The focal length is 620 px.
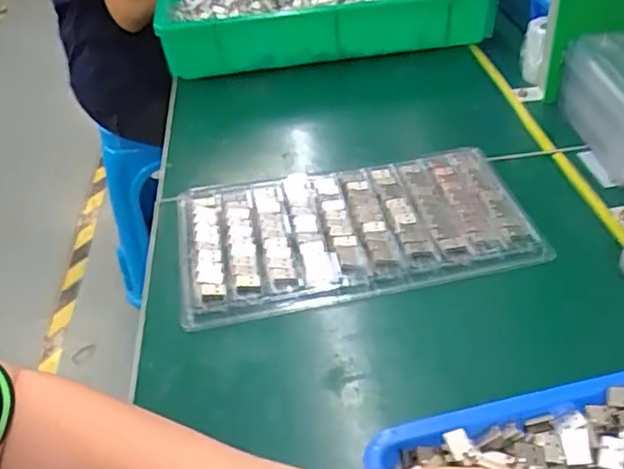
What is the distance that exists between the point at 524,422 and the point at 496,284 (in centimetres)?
13.8

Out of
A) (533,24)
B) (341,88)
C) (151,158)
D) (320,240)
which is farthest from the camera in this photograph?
(151,158)

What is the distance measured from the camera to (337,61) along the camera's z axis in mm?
814

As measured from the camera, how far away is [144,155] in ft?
4.32

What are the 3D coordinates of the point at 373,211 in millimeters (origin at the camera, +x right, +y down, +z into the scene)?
(55, -20, 548)

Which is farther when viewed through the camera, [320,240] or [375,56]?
[375,56]

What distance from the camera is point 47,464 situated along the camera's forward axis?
0.33 metres

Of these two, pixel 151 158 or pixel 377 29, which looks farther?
pixel 151 158

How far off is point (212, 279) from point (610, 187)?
36.9cm

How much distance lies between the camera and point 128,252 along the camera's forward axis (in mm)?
1538

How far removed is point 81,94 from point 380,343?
1.09 meters

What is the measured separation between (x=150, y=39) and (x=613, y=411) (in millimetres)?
933

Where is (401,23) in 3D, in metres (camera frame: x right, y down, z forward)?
(0.114, -0.268, 0.781)

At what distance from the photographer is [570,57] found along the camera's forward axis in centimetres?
62.9

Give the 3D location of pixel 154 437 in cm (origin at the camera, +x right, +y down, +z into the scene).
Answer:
(-8.2, 10.6, 32.7)

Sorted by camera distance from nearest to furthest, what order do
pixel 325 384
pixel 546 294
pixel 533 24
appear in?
pixel 325 384 → pixel 546 294 → pixel 533 24

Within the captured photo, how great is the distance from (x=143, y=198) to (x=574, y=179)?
1.04 meters

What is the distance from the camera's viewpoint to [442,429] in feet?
1.17

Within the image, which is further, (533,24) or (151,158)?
(151,158)

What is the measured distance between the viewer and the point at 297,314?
473 millimetres

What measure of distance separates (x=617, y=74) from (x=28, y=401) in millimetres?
599

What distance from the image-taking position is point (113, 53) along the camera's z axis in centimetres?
114.6

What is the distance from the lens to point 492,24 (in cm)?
78.7
